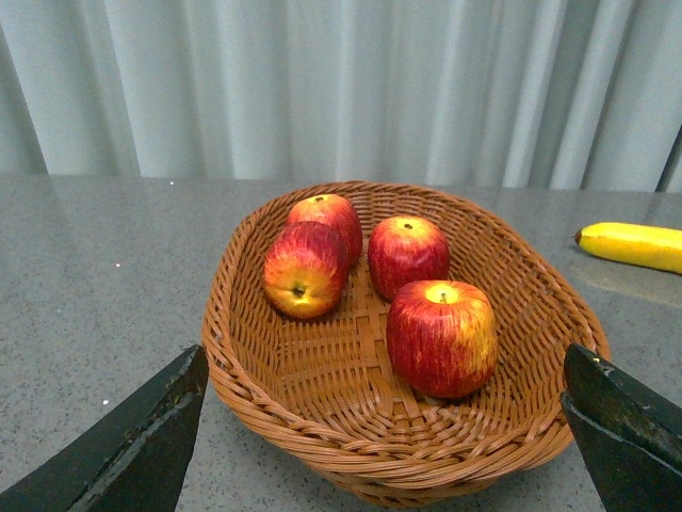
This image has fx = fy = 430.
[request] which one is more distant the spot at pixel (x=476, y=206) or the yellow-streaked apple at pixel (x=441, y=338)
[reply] the spot at pixel (x=476, y=206)
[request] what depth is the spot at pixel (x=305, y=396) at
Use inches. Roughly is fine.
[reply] approx. 11 inches
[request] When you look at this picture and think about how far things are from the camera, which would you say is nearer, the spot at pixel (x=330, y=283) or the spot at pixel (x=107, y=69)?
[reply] the spot at pixel (x=330, y=283)
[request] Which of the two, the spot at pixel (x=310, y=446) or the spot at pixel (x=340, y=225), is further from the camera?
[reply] the spot at pixel (x=340, y=225)
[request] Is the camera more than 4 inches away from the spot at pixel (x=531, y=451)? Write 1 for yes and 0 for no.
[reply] 1
